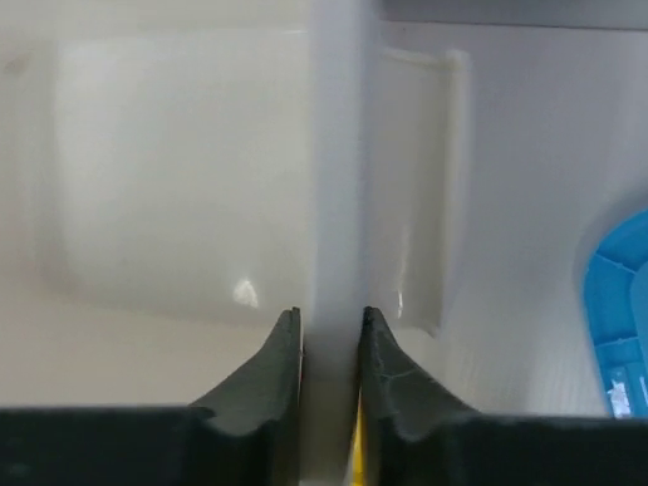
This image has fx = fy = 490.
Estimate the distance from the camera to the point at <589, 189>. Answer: 26.1 centimetres or so.
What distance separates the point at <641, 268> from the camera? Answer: I'd say 24.3 centimetres.
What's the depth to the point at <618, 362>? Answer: Roughly 24.5 centimetres.
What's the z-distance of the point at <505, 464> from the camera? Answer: Its depth is about 3.1 centimetres.
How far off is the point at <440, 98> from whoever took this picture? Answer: Its depth is about 29.0 centimetres.
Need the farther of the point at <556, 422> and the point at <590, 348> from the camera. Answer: The point at <590, 348> is further away.
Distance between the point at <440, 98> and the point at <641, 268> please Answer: 14.3 centimetres or so.
